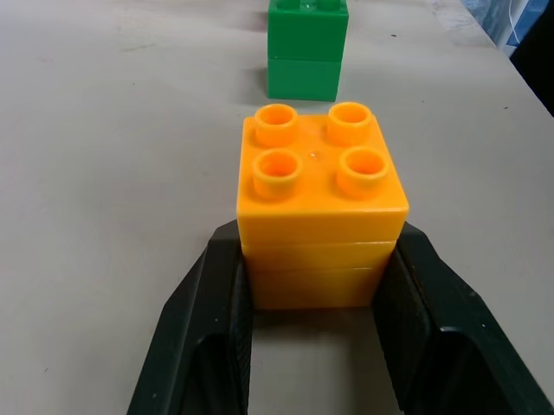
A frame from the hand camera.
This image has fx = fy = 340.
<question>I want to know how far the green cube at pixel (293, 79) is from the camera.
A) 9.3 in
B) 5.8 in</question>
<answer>B</answer>
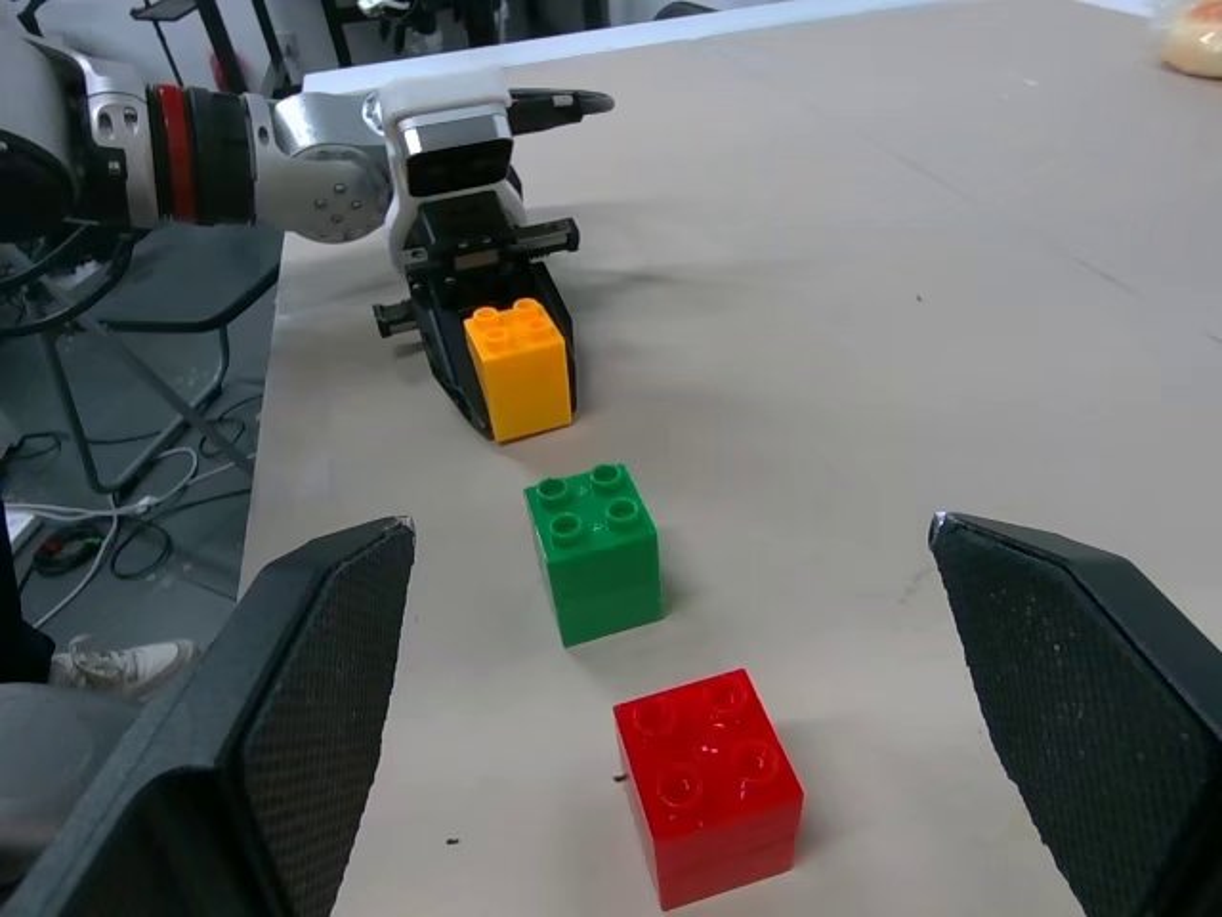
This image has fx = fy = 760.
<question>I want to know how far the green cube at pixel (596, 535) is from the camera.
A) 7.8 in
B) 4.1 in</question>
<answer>A</answer>
